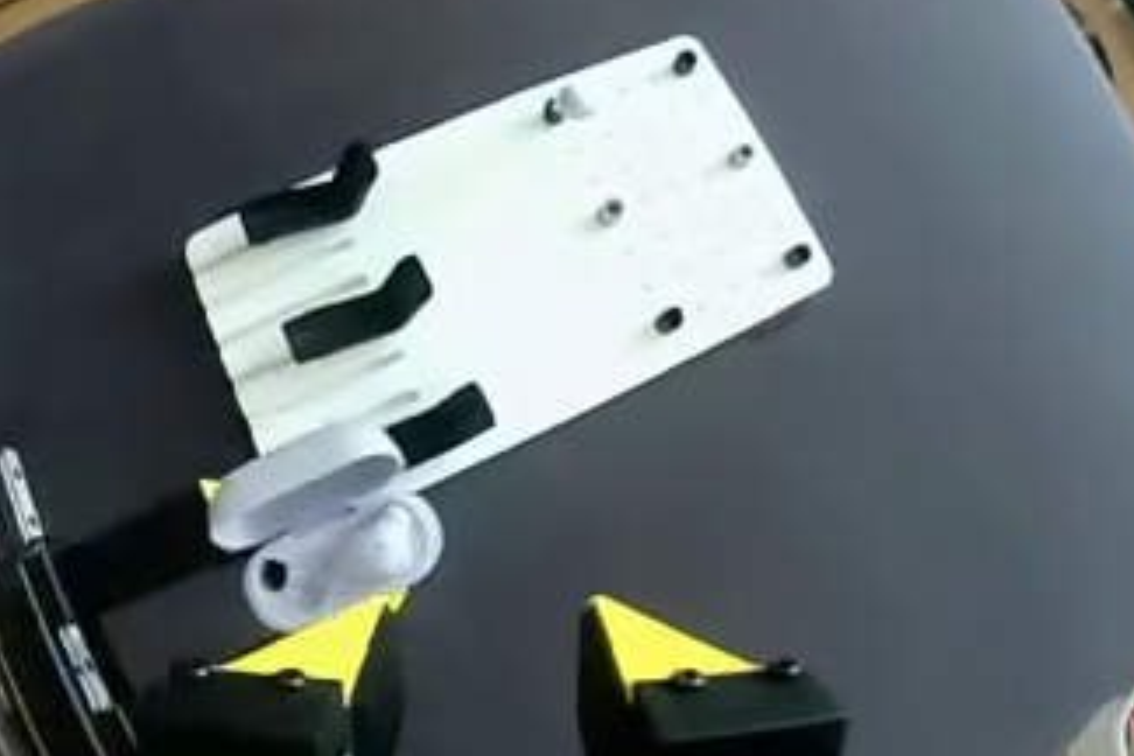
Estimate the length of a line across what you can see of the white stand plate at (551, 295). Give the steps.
Physical size ≈ 16.0 cm
Edges: (441, 123), (571, 417)
Size in the image = √((571 - 441)² + (417 - 123)²) = 321 px
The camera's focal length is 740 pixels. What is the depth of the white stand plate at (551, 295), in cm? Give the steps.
Distance from the camera = focal length × physical size / size in the image = 740 × 16.0 / 321 = 36.9 cm
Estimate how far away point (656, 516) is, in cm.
33.8
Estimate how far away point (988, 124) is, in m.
0.402
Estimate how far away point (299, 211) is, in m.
0.329
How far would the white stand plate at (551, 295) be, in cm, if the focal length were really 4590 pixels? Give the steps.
Distance from the camera = focal length × physical size / size in the image = 4590 × 16.0 / 321 = 228.8 cm
